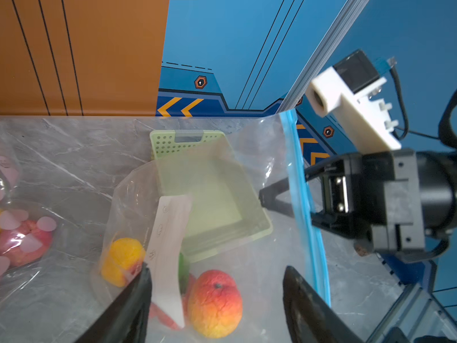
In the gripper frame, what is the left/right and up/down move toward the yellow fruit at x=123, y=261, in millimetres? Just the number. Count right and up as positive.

-148, -165

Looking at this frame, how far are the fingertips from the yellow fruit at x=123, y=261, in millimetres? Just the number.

263

